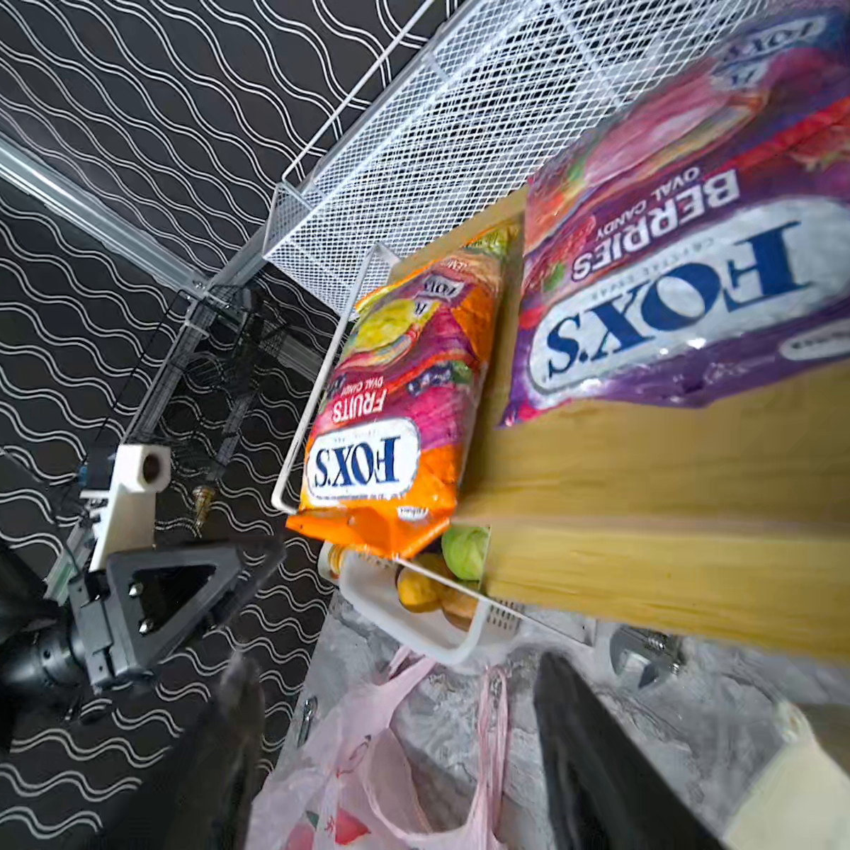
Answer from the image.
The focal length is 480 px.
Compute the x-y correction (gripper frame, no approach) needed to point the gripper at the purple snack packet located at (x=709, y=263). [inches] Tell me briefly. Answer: Move 3.5 inches to the right and 2.5 inches up.
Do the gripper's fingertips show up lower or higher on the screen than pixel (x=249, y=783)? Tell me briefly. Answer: The gripper's fingertips are higher in the image.
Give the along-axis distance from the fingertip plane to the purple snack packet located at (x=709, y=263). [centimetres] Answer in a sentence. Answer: The along-axis distance from the fingertips to the purple snack packet located at (x=709, y=263) works out to 7.2 centimetres.
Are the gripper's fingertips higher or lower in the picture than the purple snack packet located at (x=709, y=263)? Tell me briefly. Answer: In the picture, the gripper's fingertips appear lower than the purple snack packet located at (x=709, y=263).
